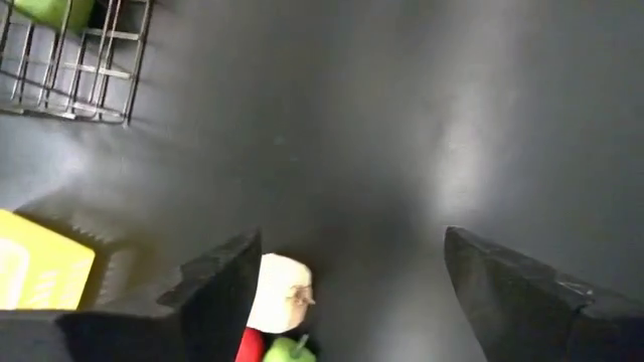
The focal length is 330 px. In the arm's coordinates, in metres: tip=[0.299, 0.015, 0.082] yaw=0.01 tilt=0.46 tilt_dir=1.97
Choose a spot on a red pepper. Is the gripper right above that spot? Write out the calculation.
Red pepper: at (252, 347)
Going straight down, the gripper lands at: (369, 226)
Offset right in the picture ≈ -0.069 m
Offset up in the picture ≈ -0.070 m
Picture right, in the arm's axes = (cos(yaw), sin(yaw)) = (cos(0.01), sin(0.01)) = (1.000, 0.010)
Picture up, in the arm's axes = (-sin(yaw), cos(yaw)) = (-0.010, 1.000)
Move = offset right · picture right + offset up · picture up = -0.069 · (1.000, 0.010) + (-0.070) · (-0.010, 1.000) = (-0.068, -0.071) m
Target = tip + move = (0.299, 0.015) + (-0.068, -0.071) = (0.231, -0.056) m
Distance to move = √((-0.068)² + (-0.071)²) = 0.098 m
Lined up (within 0.02 m)? 0.098 ≥ 0.02, so no
